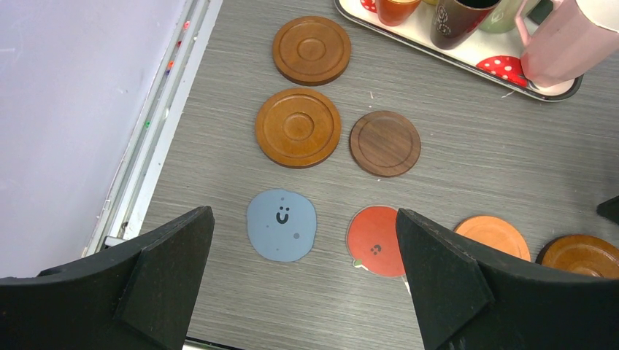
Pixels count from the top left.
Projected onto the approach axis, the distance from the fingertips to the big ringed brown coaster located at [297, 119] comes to 23 centimetres.
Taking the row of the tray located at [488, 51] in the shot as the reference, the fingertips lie below it.
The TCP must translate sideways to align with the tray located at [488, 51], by 26 centimetres to the right.
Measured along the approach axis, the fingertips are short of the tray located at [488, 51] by 33 centimetres.
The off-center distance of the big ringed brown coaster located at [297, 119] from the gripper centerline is 1 centimetre to the left.
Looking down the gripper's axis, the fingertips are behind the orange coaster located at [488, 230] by 10 centimetres.
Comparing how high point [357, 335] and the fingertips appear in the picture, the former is lower.
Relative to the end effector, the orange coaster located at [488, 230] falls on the right.
